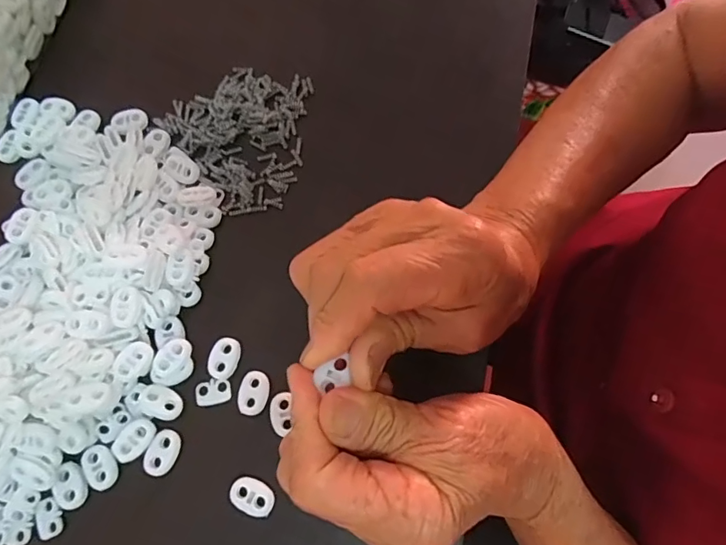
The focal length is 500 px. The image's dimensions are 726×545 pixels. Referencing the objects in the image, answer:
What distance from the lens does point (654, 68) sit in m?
0.274

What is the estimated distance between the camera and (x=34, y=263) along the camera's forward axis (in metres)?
0.281

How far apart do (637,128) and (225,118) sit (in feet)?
0.794

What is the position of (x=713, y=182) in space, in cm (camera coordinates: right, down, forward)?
(17.9, -4.6, 25.6)

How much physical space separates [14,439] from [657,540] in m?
0.317

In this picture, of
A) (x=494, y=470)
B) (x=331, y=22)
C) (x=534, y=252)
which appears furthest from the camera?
(x=331, y=22)

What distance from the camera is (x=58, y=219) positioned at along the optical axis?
11.30 inches

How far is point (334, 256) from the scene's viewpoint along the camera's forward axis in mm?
194

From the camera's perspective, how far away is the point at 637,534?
24.7 cm

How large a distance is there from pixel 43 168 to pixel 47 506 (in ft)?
0.636

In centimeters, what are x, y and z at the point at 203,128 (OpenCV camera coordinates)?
(-10.1, -9.1, 31.8)

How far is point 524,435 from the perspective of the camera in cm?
19.7

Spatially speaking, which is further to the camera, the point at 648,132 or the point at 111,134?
the point at 111,134

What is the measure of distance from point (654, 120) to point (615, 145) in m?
0.031

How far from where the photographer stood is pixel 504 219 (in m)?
0.243

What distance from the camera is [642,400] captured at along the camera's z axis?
0.256 meters

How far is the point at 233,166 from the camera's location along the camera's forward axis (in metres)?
0.311

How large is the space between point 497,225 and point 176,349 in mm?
179

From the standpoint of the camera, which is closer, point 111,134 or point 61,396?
point 61,396

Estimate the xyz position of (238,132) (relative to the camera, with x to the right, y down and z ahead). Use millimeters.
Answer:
(-80, -90, 320)

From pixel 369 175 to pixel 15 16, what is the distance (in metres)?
0.250

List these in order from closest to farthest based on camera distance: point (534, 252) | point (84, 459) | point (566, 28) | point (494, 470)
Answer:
point (494, 470) < point (534, 252) < point (84, 459) < point (566, 28)
